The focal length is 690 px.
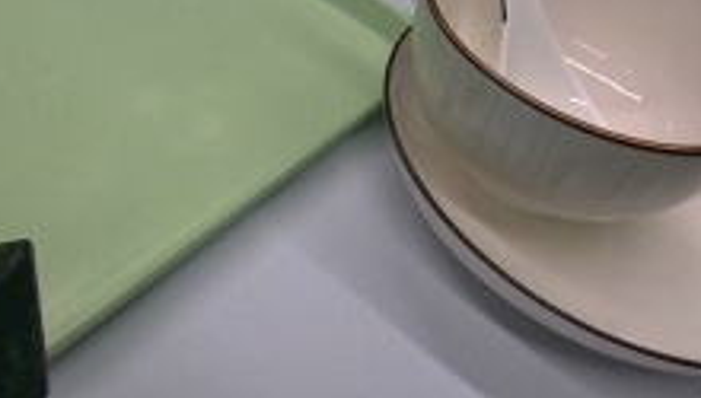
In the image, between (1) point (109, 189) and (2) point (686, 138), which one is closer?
(1) point (109, 189)

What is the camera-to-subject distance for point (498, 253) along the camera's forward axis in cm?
23.2

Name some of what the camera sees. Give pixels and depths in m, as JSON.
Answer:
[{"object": "cream bowl", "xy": [603, 81], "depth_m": 0.274}, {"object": "matching plate", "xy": [667, 275], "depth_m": 0.247}]

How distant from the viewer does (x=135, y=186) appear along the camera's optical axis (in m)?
0.22

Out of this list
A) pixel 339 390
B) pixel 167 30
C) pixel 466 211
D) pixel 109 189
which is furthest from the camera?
pixel 167 30

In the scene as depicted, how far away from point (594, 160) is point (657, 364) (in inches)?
2.32

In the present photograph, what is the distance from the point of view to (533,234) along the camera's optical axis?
24.6 cm

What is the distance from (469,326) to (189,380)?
0.09 metres

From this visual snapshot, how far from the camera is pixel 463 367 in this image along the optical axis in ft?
0.68

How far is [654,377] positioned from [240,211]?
14.2 cm

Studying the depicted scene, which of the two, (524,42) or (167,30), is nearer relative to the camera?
(524,42)

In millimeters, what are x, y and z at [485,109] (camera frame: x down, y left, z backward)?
(-25, -37, -195)

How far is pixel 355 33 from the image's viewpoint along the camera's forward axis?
304 mm

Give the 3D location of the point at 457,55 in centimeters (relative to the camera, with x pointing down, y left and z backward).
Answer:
(-4.0, -2.9, -19.5)

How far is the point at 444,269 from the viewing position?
23.1cm

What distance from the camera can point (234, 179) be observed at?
23.2 centimetres

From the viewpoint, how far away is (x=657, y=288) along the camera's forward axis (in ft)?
0.79

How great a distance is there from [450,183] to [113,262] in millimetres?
117
